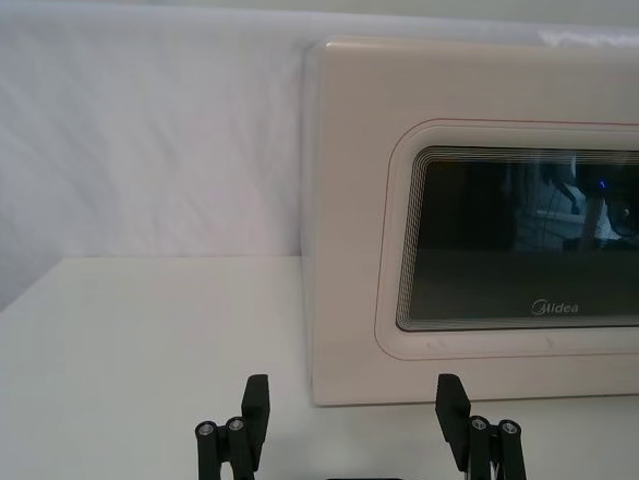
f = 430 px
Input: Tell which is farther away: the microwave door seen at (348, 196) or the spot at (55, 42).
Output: spot at (55, 42)
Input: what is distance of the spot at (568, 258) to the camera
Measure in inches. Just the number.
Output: 10.8
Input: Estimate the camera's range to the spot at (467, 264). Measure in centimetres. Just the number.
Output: 26.9
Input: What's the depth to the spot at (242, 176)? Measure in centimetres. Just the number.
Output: 53.7
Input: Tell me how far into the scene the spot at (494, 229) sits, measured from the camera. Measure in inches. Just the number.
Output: 10.3
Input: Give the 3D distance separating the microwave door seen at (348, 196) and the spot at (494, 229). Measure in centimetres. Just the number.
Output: 9.5
